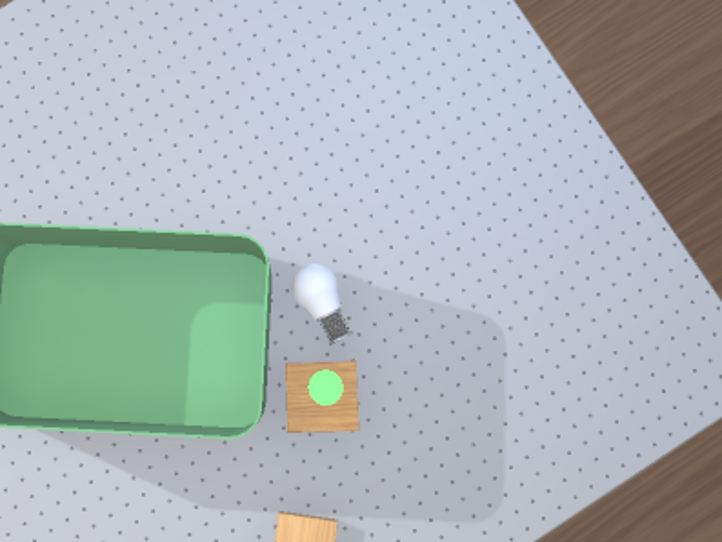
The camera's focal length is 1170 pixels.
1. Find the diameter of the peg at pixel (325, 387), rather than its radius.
3 cm.
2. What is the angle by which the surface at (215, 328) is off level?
0 degrees.
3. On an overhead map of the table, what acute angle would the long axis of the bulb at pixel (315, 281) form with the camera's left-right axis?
63 degrees.
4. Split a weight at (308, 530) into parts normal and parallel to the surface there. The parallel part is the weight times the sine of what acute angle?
0 degrees.
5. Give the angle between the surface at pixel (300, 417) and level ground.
0 degrees.
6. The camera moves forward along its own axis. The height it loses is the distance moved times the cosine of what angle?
6 degrees.
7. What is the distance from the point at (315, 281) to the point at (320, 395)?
10 cm.
